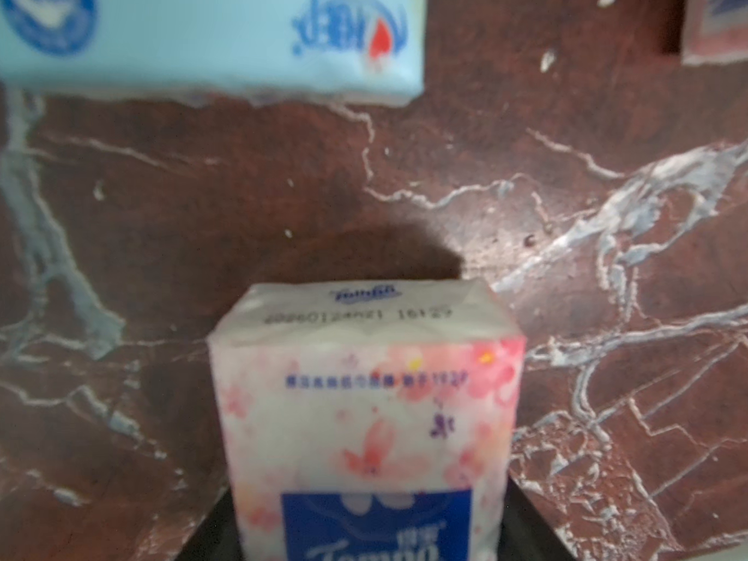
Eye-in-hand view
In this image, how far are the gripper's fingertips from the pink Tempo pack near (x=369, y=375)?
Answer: 0.050 m.
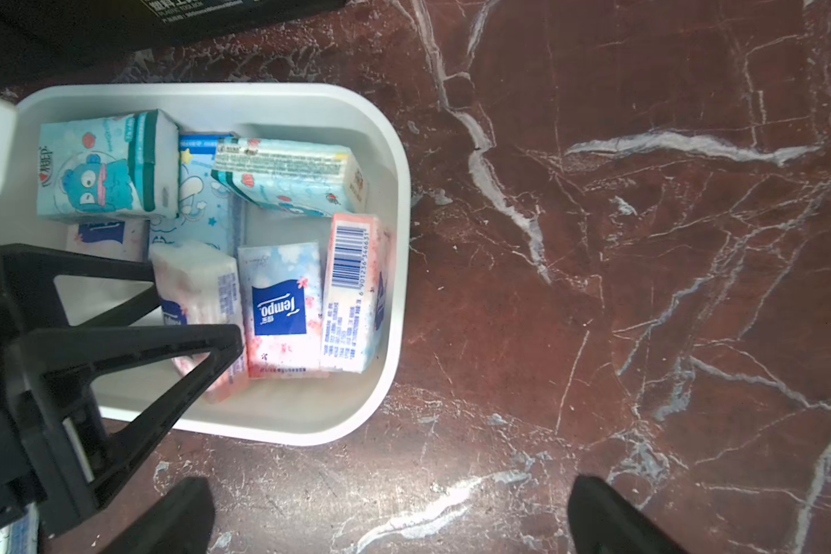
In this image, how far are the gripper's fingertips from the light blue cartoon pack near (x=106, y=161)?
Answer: 0.223 m.
